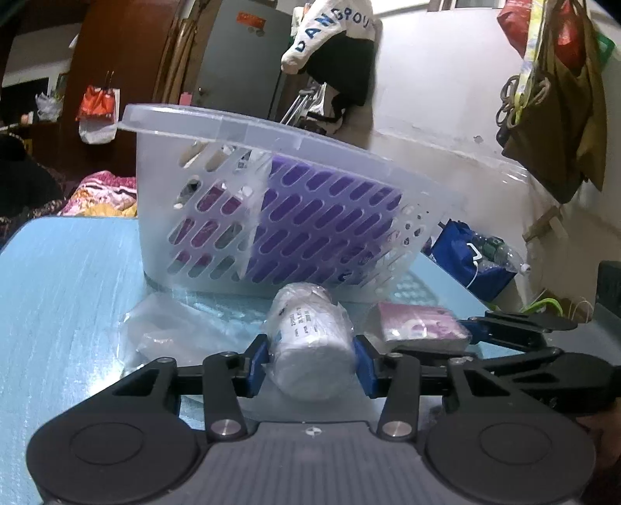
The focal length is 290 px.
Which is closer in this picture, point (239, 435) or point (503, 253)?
point (239, 435)

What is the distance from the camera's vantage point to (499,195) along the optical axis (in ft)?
2.33

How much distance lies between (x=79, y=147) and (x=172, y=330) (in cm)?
232.0

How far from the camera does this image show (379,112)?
3.731 feet

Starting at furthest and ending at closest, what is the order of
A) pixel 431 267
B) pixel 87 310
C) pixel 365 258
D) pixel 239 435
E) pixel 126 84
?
pixel 126 84 > pixel 431 267 > pixel 365 258 > pixel 87 310 > pixel 239 435

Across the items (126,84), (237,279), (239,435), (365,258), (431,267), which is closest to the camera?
(239,435)

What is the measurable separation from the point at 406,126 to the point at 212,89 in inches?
71.20

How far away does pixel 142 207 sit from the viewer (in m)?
0.17

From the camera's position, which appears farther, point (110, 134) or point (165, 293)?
point (110, 134)

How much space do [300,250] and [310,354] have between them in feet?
0.34

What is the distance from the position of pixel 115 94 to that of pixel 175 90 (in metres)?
0.58

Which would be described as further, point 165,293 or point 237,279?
point 237,279

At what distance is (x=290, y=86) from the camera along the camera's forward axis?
2.15 m

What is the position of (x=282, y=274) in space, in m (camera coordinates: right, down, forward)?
(-0.023, -0.002, 0.225)

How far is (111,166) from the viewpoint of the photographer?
5.531 feet

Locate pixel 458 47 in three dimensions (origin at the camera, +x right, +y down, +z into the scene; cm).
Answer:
(55.5, -86.5, 72.6)

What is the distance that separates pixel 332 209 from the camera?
201 mm

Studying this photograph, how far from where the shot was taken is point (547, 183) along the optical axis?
1.560ft

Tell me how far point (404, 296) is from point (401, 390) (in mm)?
240

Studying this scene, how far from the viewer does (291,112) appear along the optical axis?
5.489 ft

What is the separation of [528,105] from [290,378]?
0.64 metres

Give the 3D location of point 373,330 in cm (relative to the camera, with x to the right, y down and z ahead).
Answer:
(4.0, 3.5, 18.2)

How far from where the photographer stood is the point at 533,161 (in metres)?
0.46
